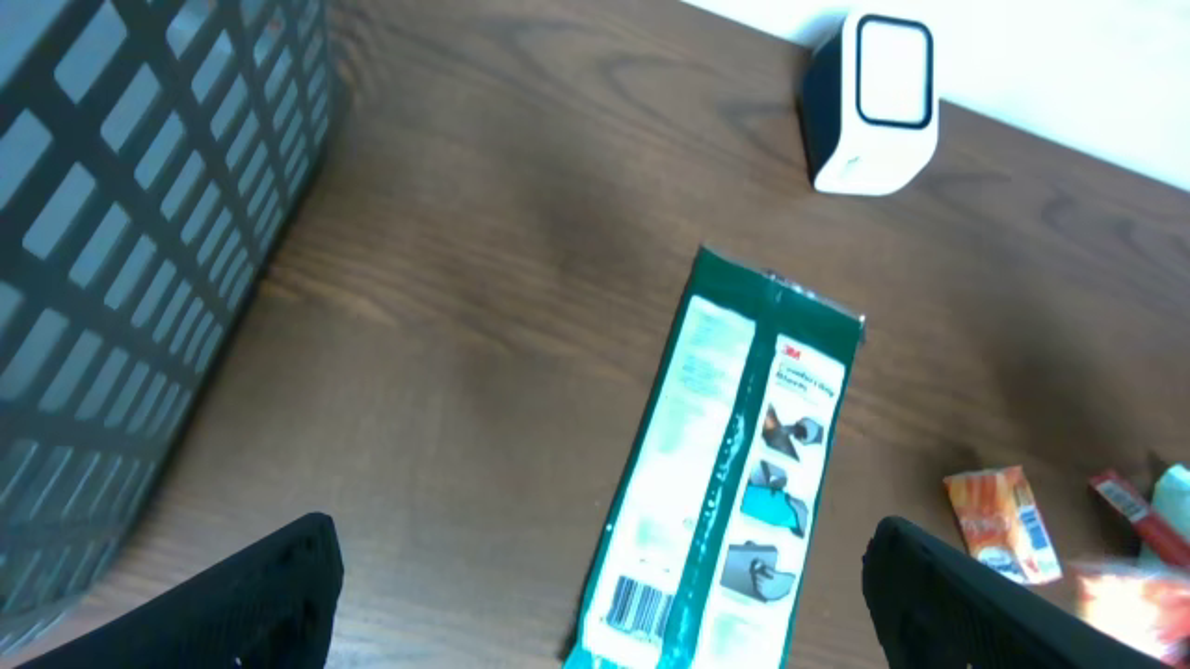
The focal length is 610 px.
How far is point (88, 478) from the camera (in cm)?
24.9
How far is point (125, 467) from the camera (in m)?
0.283
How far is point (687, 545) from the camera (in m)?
0.384
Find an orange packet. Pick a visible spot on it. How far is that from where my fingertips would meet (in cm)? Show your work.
Where the fingertips would meet: at (593, 549), depth ≈ 9.5 cm
Orange packet: at (993, 502), depth ≈ 41.1 cm
Forward = object depth - fingertip depth = 41.1 - 9.5 = 31.6 cm
Right of the fingertips ≈ 27.2 cm
Down from the fingertips ≈ 8.1 cm
Straight-line distance = sqrt(forward^2 + right^2 + down^2) = sqrt(31.6^2 + 27.2^2 + 8.1^2) = 42.5 cm
